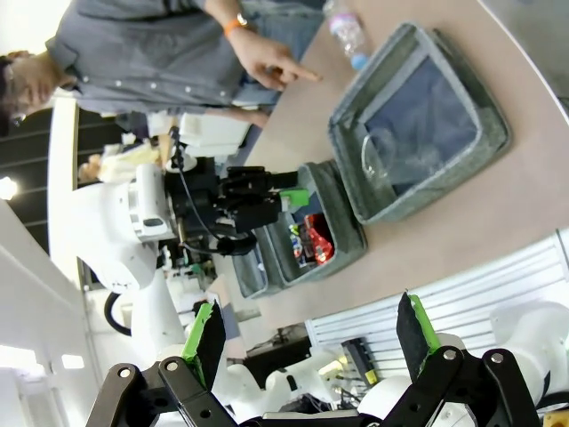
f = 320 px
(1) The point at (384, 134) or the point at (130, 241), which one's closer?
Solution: point at (130, 241)
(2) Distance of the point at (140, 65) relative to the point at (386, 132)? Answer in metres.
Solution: 0.591
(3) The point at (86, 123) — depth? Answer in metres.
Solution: 6.105
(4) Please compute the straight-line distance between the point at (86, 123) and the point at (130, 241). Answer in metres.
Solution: 7.392
